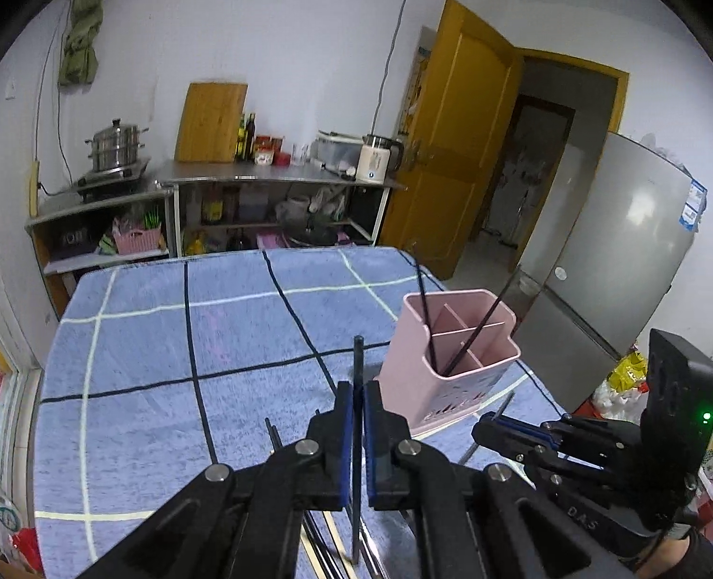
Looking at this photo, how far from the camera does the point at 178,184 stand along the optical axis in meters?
0.95

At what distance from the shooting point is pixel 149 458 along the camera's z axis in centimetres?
20.5

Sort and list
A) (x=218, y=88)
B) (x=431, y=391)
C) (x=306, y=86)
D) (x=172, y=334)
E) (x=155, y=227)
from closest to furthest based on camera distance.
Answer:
(x=431, y=391) < (x=172, y=334) < (x=155, y=227) < (x=218, y=88) < (x=306, y=86)

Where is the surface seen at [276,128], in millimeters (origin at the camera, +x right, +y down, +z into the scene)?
(-433, -894, 1390)

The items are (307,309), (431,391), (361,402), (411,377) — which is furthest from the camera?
(307,309)

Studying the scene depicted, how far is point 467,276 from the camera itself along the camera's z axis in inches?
97.85

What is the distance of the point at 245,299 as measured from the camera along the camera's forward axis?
0.46 meters

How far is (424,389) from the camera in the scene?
0.900ft

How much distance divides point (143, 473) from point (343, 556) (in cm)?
21.4

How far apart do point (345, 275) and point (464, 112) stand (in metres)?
1.50

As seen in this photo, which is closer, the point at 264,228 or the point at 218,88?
the point at 218,88

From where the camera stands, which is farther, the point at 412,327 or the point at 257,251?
the point at 257,251

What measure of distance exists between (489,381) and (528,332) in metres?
1.06

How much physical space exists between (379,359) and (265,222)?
131.2 cm

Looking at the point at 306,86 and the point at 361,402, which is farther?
the point at 306,86

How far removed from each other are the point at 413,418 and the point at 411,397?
0.03 m

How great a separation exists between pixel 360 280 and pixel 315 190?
3.976ft

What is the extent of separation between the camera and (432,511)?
5.0 cm

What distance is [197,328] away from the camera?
377mm

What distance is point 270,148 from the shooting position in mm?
1375

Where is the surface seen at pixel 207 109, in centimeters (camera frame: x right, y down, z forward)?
(-73.5, -92.0, 111.7)

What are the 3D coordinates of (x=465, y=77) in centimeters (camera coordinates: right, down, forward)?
(62.6, -125.1, 128.2)

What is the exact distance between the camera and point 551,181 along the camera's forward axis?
2.36 meters
